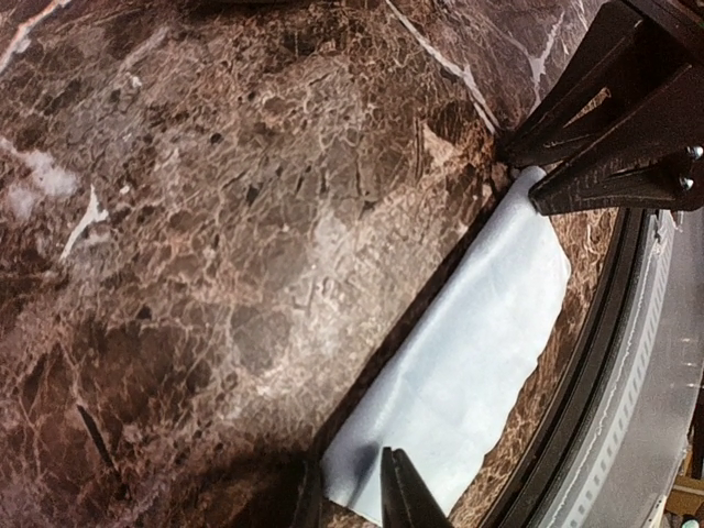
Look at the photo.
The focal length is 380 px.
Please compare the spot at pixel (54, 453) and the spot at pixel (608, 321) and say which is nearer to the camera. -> spot at pixel (54, 453)
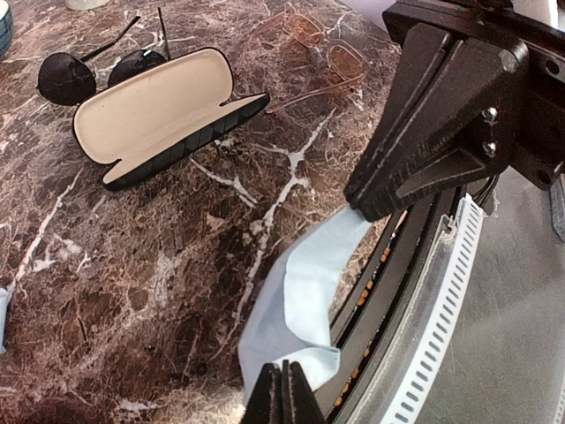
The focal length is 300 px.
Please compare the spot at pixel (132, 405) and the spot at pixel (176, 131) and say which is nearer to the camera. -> spot at pixel (132, 405)
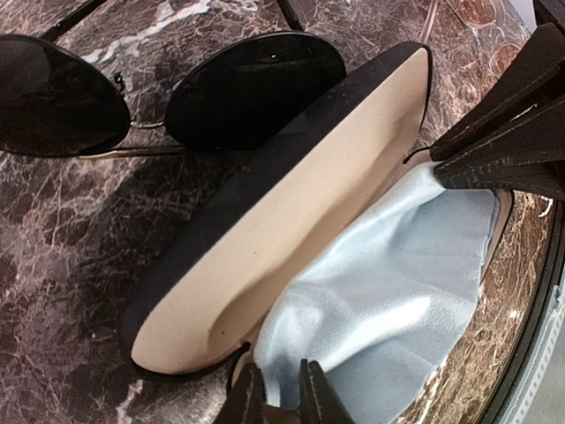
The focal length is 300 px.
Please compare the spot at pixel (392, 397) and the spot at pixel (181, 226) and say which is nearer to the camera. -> spot at pixel (392, 397)
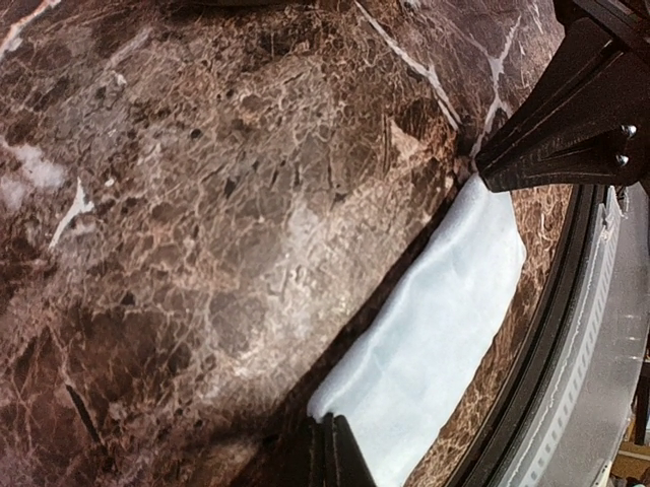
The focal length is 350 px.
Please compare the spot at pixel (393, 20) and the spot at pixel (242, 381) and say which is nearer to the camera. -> spot at pixel (242, 381)
